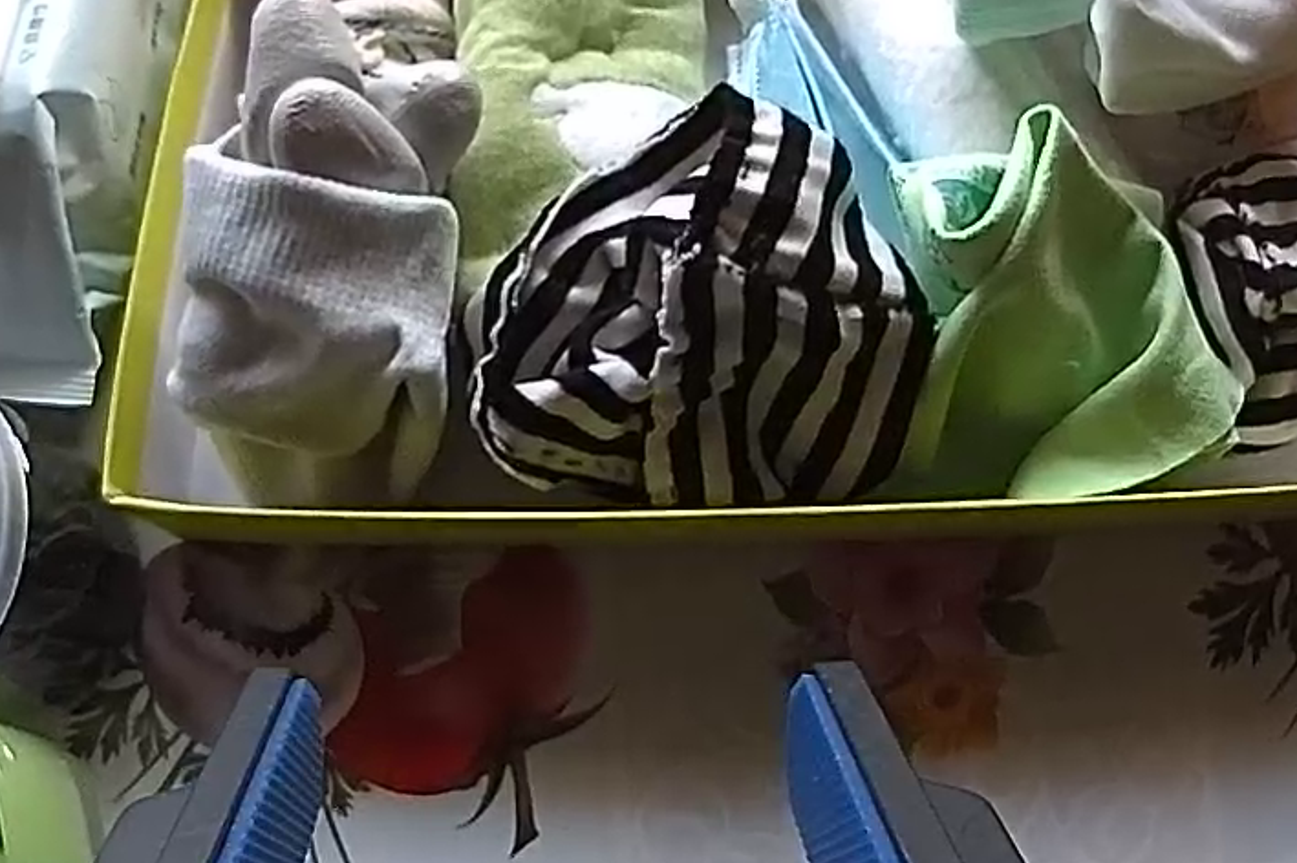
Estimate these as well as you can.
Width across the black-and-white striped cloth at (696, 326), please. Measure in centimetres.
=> 7.6 cm
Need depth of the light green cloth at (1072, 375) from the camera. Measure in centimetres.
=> 19.1 cm
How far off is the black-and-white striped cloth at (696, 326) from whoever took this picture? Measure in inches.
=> 7.3 in
